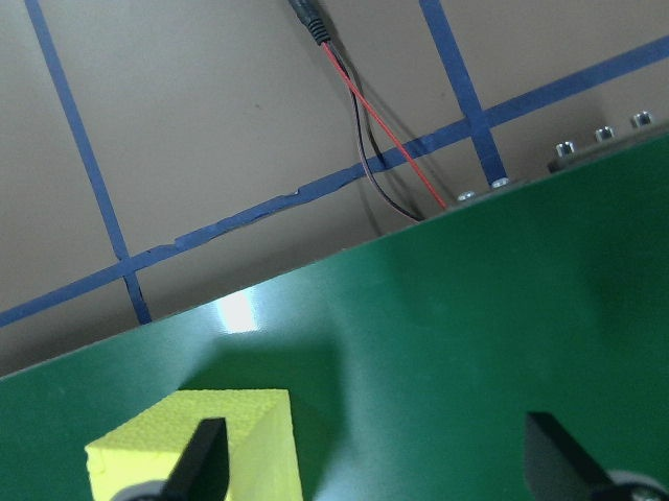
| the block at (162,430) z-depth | 194 mm |
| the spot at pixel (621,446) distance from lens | 187 mm |
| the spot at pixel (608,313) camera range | 185 mm |
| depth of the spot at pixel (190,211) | 307 mm |
